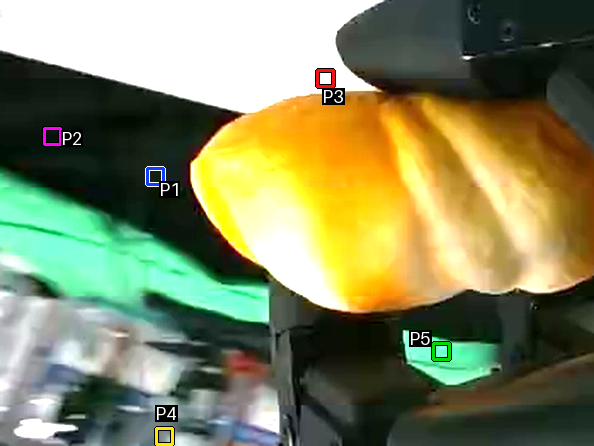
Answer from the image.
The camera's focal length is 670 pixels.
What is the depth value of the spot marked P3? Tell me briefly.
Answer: I'd estimate 42.9 centimetres.
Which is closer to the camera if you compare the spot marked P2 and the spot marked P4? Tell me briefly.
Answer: It's the spot marked P2.
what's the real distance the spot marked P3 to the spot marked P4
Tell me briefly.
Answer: 89.1 centimetres
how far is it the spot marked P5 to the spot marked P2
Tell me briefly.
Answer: Roughly 48.8 centimetres.
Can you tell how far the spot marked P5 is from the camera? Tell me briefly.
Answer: 68.0 centimetres from the camera.
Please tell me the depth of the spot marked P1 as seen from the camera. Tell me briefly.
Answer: Looks like 76.9 centimetres.
